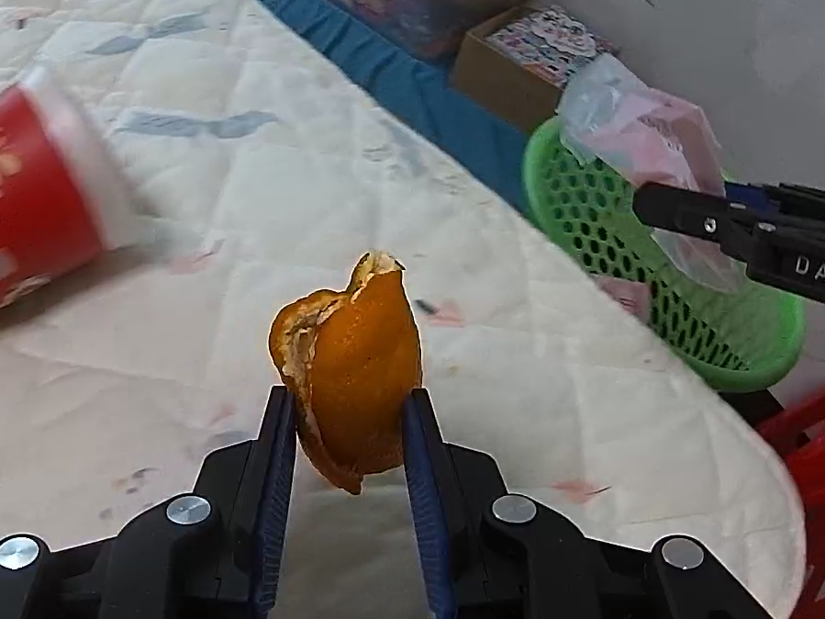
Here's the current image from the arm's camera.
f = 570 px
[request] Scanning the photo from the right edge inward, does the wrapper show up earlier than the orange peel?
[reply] yes
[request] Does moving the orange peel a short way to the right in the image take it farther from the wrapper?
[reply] no
